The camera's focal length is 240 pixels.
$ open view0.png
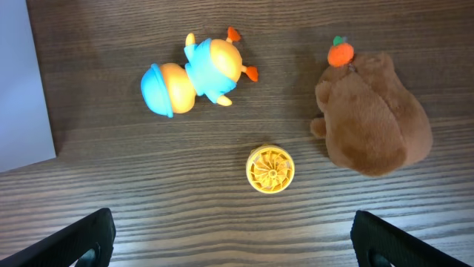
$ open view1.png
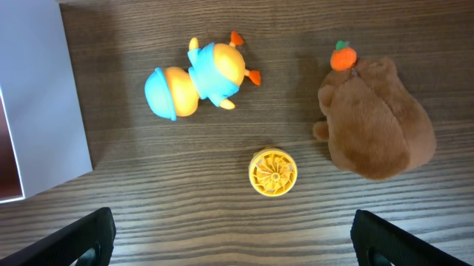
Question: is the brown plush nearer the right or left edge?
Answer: Right.

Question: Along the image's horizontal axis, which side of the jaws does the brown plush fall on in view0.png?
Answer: Right.

